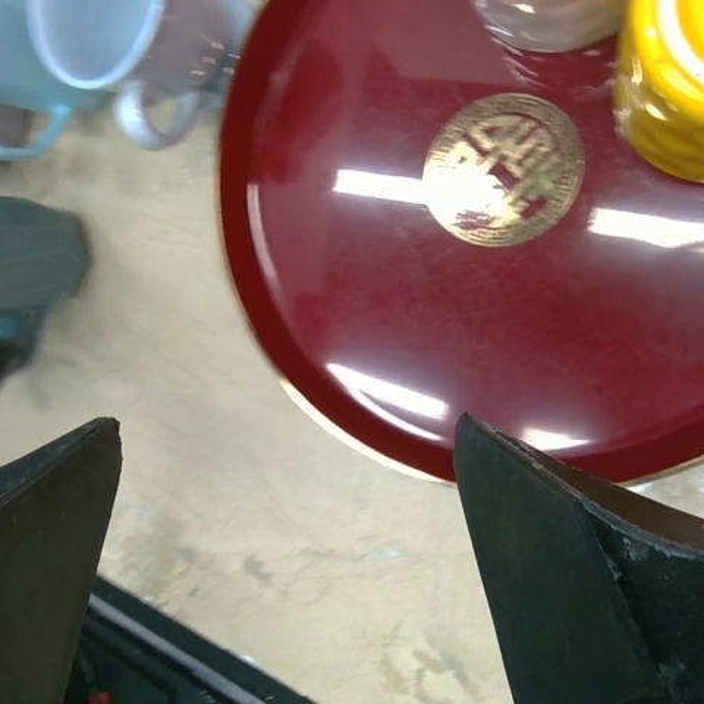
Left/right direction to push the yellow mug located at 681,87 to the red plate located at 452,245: left.
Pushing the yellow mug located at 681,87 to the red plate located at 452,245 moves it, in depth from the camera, farther
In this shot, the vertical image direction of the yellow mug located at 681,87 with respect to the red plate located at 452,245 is up.
